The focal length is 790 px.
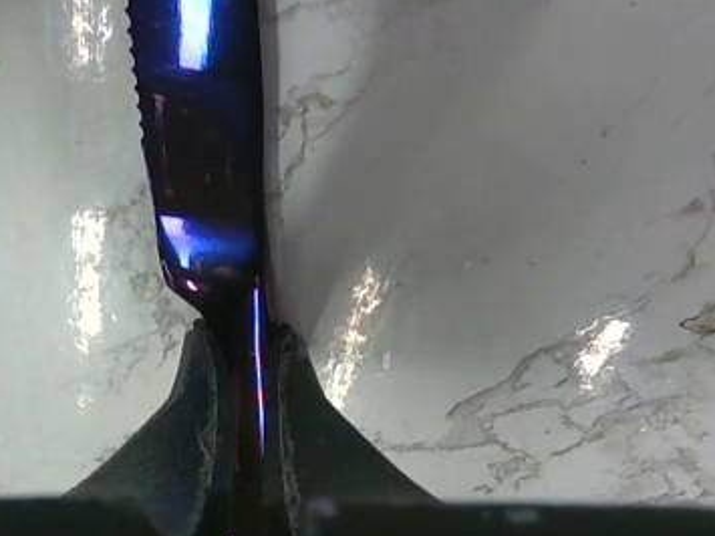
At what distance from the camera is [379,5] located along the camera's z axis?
0.106 m

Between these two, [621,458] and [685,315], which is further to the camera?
[621,458]

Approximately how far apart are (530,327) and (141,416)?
0.085 metres

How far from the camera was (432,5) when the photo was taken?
0.106 m

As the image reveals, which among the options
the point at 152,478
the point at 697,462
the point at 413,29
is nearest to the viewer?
the point at 152,478

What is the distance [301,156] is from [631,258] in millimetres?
56

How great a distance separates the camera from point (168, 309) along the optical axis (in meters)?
0.148

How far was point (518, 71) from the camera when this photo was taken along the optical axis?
112 mm

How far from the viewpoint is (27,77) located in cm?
11.6

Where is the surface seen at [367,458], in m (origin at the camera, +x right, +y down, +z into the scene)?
(0.001, 0.021, 0.089)

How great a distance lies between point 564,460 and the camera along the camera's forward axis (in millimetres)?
169

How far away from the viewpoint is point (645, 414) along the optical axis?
15.8cm

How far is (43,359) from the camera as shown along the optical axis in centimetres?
16.0

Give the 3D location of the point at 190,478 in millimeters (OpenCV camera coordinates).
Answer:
(-17, 22, 81)

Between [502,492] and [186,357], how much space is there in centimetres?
8.5

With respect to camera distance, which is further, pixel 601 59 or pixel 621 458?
pixel 621 458

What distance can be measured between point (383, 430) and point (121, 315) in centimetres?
5.9

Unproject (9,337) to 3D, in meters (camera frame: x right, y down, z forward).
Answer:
(-0.072, 0.014, 0.156)

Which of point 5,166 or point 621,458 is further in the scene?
point 621,458

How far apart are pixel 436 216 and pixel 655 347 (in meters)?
0.049

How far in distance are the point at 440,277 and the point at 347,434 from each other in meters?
0.048

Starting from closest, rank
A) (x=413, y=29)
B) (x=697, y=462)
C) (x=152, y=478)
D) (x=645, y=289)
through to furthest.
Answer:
(x=152, y=478) → (x=413, y=29) → (x=645, y=289) → (x=697, y=462)

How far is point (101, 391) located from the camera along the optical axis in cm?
16.5
